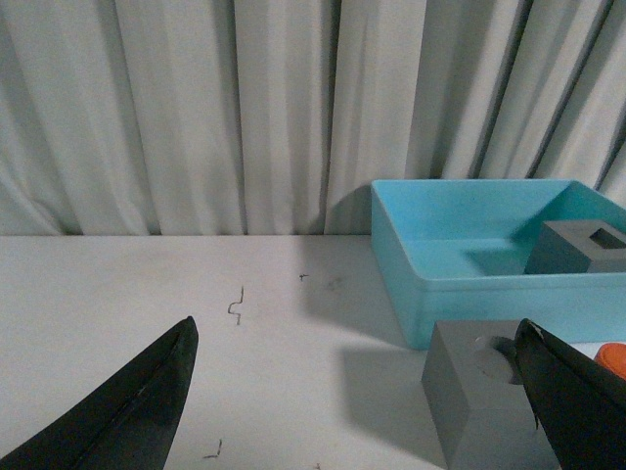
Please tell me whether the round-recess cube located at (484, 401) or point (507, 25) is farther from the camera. Farther: point (507, 25)
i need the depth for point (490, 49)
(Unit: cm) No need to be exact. 48 centimeters.
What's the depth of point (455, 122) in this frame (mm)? It's about 534 millimeters away.
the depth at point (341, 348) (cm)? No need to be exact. It's 42 centimeters away.
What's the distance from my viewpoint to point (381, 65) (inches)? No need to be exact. Estimated at 18 inches.
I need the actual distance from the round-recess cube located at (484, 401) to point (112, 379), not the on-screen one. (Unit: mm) I get 268 millimeters.
